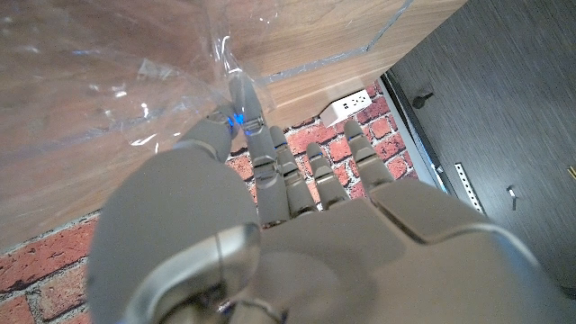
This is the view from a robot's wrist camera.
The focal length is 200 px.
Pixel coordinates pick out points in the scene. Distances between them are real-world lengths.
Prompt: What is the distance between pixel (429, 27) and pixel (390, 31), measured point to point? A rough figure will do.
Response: ~155mm

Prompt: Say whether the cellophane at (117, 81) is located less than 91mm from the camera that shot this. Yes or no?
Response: no

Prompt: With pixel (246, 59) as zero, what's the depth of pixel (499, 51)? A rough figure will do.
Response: ~916mm

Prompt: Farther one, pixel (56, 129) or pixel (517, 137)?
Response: pixel (517, 137)

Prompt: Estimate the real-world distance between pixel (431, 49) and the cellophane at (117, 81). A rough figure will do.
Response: ~1793mm

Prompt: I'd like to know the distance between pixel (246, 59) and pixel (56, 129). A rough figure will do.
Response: ~170mm

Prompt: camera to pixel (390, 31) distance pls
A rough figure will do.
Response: ~322mm

